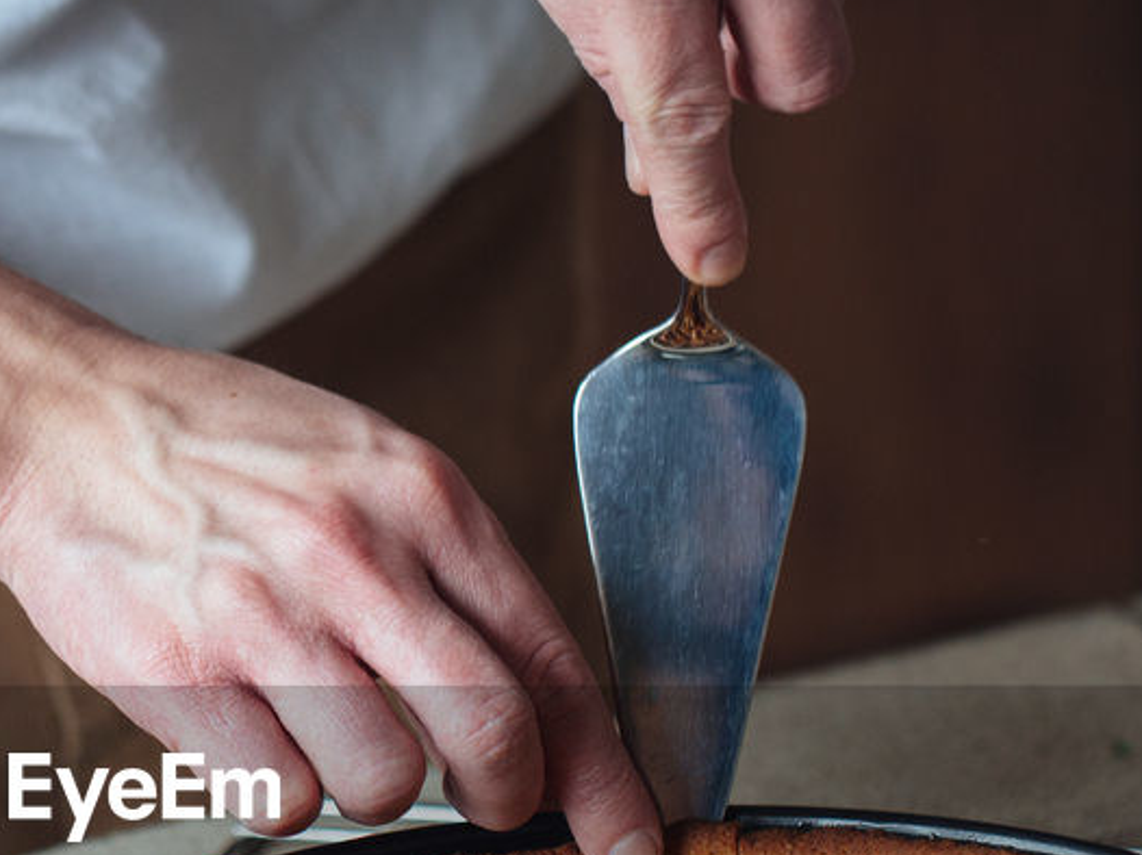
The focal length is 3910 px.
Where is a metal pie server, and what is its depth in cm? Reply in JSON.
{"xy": [687, 541], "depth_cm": 87.3}
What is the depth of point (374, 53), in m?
1.135
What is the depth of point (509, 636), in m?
0.861
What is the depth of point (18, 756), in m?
1.177
